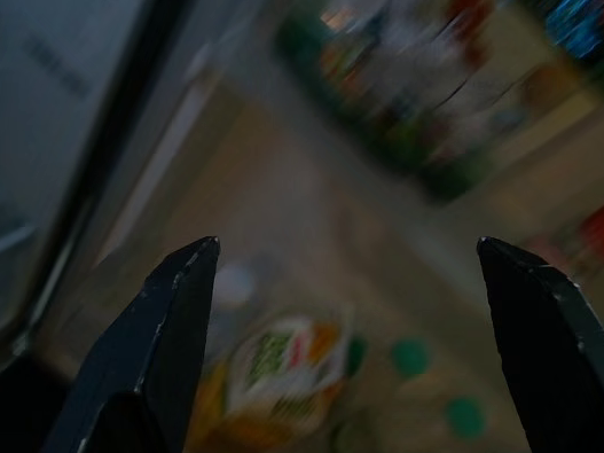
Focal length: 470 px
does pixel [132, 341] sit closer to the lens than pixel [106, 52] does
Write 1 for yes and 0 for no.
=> 1
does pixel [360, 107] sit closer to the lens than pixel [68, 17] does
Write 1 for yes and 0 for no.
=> 1
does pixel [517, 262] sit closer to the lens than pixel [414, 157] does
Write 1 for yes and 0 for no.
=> 1
